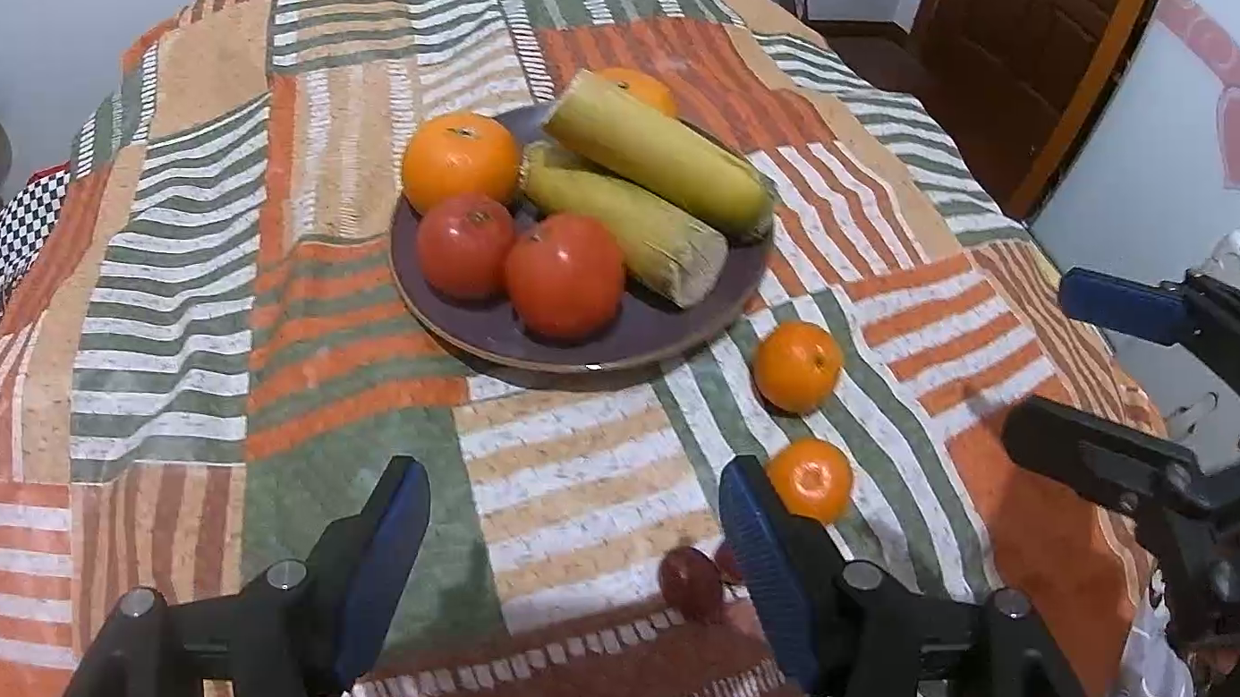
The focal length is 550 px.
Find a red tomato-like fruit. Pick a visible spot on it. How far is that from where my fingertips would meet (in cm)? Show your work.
Where the fingertips would meet: pixel (578, 468), depth: about 13.1 cm
Red tomato-like fruit: pixel (468, 233), depth: about 22.7 cm
Ahead = object depth - fingertip depth = 22.7 - 13.1 = 9.6 cm
Right of the fingertips: about -4.7 cm
Down from the fingertips: about -7.3 cm
Distance = sqrt(ahead^2 + right^2 + down^2) = sqrt(9.6^2 + (-4.7)^2 + (-7.3)^2) = 12.9 cm
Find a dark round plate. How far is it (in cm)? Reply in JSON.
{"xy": [647, 331], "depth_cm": 23.6}
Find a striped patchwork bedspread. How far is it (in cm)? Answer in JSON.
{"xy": [205, 371], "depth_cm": 23.3}
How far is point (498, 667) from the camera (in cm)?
15.9
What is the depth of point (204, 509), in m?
0.190
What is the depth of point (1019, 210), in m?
0.978
